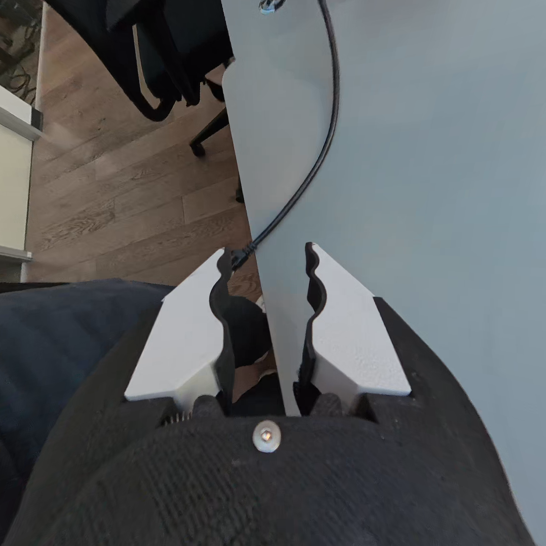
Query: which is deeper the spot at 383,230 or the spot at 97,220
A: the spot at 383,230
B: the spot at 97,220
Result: B
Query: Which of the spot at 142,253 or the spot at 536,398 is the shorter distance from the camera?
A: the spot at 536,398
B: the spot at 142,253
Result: A
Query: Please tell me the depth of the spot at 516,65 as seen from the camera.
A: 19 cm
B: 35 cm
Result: A
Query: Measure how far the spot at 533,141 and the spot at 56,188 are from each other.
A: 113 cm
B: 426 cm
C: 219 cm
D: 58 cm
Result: C
